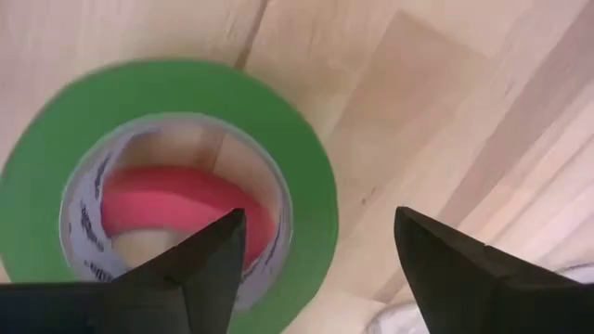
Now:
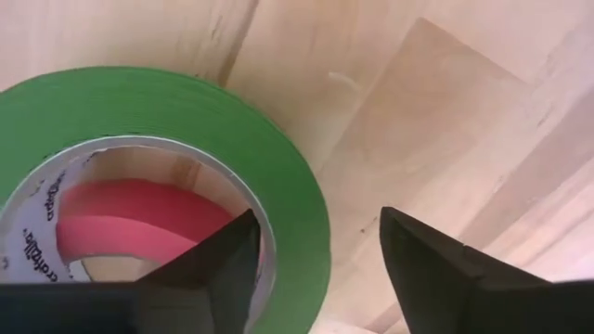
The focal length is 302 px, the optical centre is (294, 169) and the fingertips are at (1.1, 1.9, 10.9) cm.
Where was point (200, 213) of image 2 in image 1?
[222, 191]
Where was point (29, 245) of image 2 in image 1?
[83, 217]
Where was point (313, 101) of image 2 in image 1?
[316, 85]
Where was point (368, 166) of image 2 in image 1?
[366, 138]
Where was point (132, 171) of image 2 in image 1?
[160, 157]
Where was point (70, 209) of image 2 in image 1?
[110, 190]
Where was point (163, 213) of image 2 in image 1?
[191, 190]
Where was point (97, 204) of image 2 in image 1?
[133, 186]
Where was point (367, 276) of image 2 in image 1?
[368, 244]
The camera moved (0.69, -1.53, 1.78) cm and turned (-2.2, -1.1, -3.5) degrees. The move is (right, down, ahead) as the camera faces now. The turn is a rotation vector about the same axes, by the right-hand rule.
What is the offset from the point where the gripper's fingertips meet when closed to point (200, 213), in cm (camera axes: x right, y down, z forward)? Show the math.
Match in image 1: (222, 191)
Lens distortion: small
With the camera's turn undone = (222, 191) rotated by (2.2, 1.1, 3.5) degrees = (227, 175)
Shift in y = 175 - 213 = -38 px
Pixels from centre = 175 - 169 = 6 px
Depth = (focal length * move down - pixels from centre * move ahead) / shift = (302 * (-1.53) - 6 * 1.78) / (-38) = (-462.06 - 10.68) / (-38) = -472.74 / (-38) = 12.4 cm
Right of the camera = (x - centre x) * depth / focal length = (200 - 294) * 12.4 / 302 = -3.9 cm
Down from the camera = (y - centre y) * depth / focal length = (213 - 169) * 12.4 / 302 = 1.8 cm
Offset = (right, down, depth) - fingertips = (-3.9, 1.8, 12.4) - (1.1, 1.9, 10.9) = (-5.0, -0.1, 1.5) cm
Would closing now pinch that exact spot? maybe
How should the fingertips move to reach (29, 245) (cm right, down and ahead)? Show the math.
Match in image 1: (83, 217)
Lens distortion: small
With the camera's turn undone = (83, 217) rotated by (2.2, 1.1, 3.5) degrees = (90, 192)
Shift in x = 90 - 29 = 61 px
Pixels from centre = 90 - 294 = -204 px
Depth = (focal length * move right - pixels from centre * move ahead) / shift = (302 * 0.69 - (-204) * 1.78) / 61 = (208.38 - (-363.12)) / 61 = 571.5 / 61 = 9.4 cm
Right of the camera = (x - centre x) * depth / focal length = (29 - 294) * 9.4 / 302 = -8.2 cm
Down from the camera = (y - centre y) * depth / focal length = (245 - 169) * 9.4 / 302 = 2.4 cm
Offset = (right, down, depth) - fingertips = (-8.2, 2.4, 9.4) - (1.1, 1.9, 10.9) = (-9.3, 0.5, -1.5) cm
Would closing now pinch that exact spot? no
